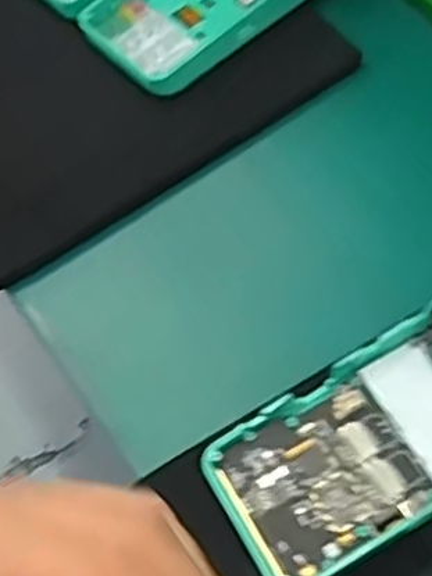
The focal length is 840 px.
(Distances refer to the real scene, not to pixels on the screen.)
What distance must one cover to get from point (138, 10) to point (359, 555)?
1.105 feet

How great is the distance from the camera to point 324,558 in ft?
1.12

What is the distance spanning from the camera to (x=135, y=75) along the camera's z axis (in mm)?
486

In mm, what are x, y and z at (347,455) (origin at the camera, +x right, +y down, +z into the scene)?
(57, 73, 362)

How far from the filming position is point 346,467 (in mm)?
360

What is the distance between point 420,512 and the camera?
34.0 centimetres

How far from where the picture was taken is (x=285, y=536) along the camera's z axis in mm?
348

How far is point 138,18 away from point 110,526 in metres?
0.34

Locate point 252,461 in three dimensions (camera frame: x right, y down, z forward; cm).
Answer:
(1.6, 7.5, 36.4)

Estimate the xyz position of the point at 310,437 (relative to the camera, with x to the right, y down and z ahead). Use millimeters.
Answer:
(42, 66, 368)

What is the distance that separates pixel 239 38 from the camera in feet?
1.59

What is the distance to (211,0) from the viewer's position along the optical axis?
511mm

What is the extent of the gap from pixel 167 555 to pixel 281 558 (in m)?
0.11

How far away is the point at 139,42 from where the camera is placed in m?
0.49

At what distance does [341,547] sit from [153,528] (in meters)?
0.12

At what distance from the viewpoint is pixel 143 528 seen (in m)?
0.25
